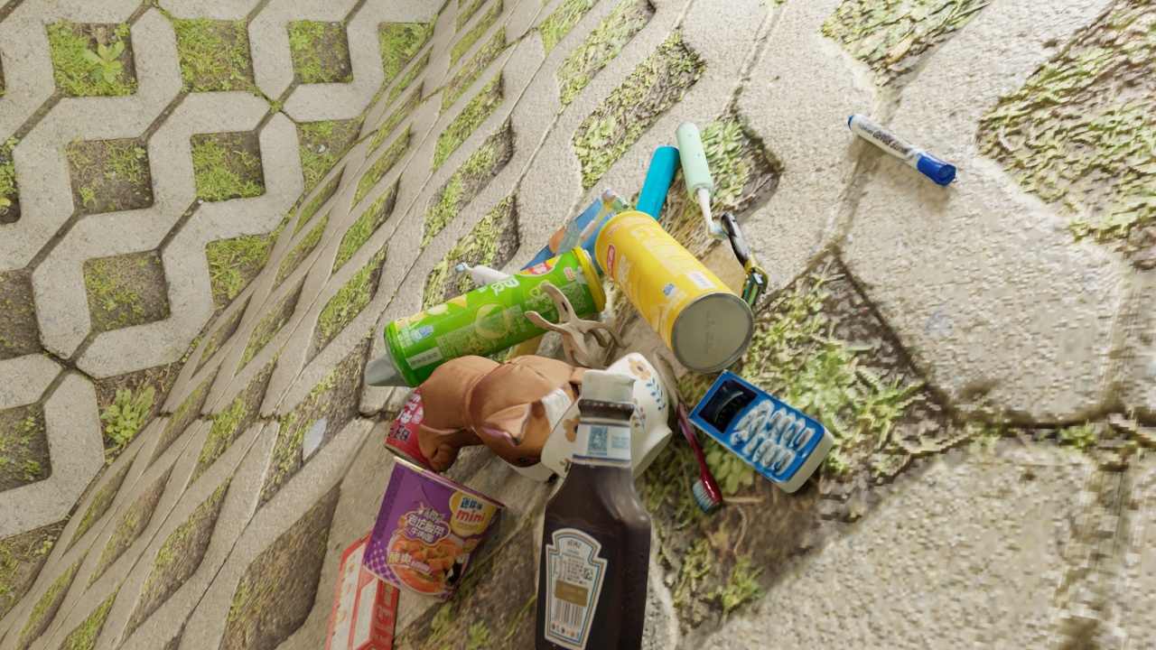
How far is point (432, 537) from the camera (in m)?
0.68
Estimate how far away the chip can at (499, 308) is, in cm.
83.3
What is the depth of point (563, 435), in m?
0.60
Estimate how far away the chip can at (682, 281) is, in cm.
72.6
